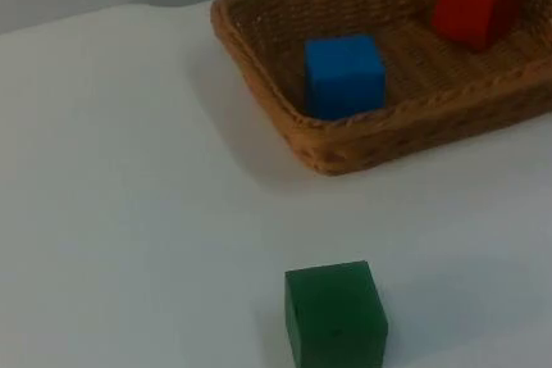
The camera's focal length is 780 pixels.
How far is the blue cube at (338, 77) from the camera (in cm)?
54.0
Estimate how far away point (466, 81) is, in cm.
62.0
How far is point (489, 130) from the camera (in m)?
0.59
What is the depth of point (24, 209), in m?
0.57
